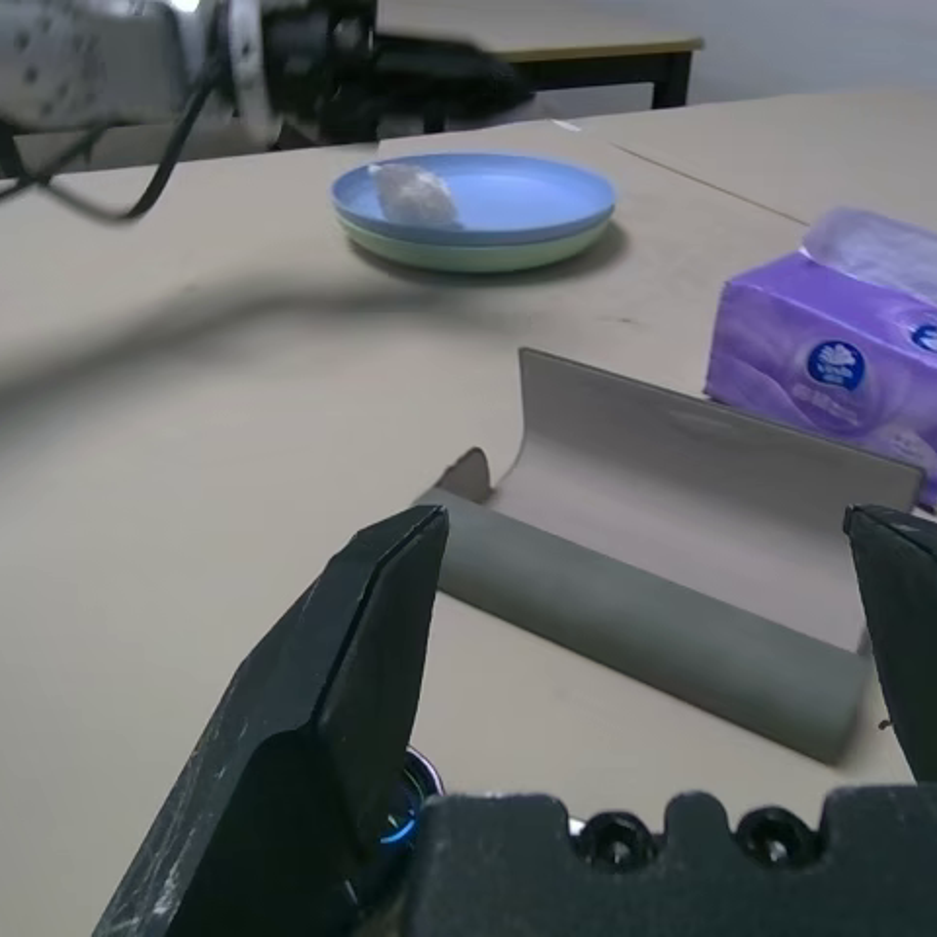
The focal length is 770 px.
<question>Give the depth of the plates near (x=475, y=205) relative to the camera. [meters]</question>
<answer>about 0.559 meters</answer>
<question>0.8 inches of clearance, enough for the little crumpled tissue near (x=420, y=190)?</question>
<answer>nope</answer>
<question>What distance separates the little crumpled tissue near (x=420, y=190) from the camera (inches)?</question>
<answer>about 18.4 inches</answer>
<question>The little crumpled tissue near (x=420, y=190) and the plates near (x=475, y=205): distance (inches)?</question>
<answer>about 3.8 inches</answer>
